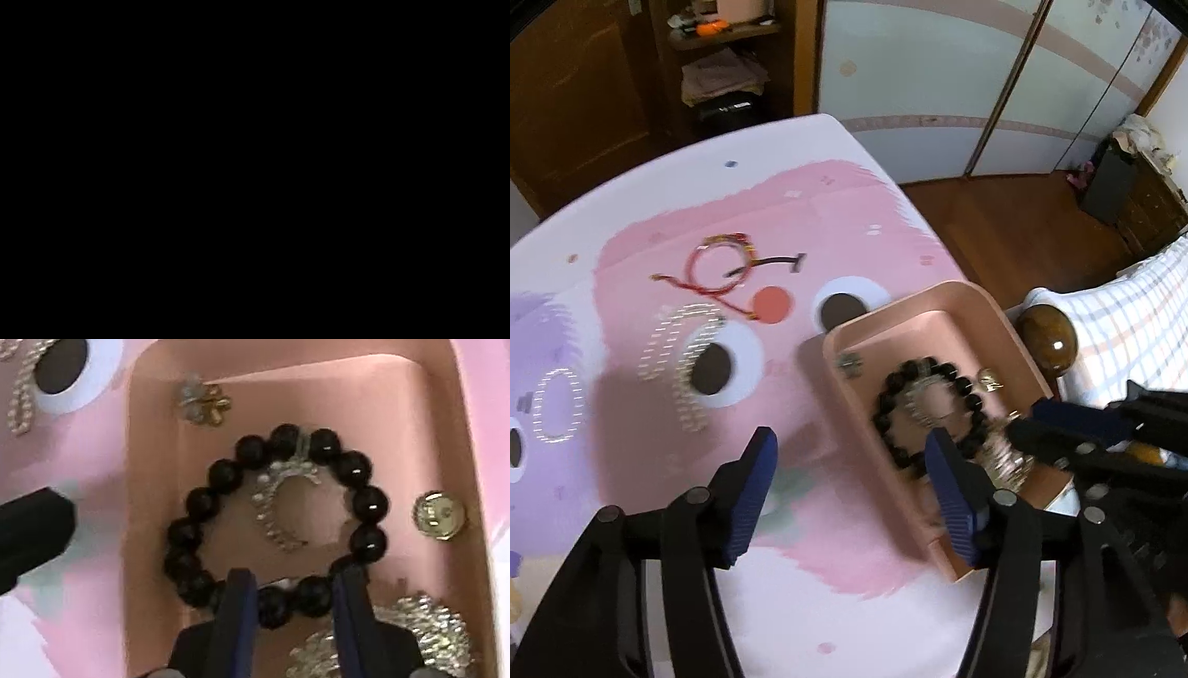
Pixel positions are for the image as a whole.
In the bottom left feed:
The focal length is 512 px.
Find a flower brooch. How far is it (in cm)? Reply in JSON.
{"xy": [200, 402], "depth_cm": 22.6}
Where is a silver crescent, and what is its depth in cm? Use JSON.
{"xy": [266, 502], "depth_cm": 20.9}
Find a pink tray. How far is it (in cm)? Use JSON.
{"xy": [424, 433], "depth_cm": 20.8}
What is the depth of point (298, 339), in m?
0.208
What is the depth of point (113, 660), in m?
0.216
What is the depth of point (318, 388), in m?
0.224
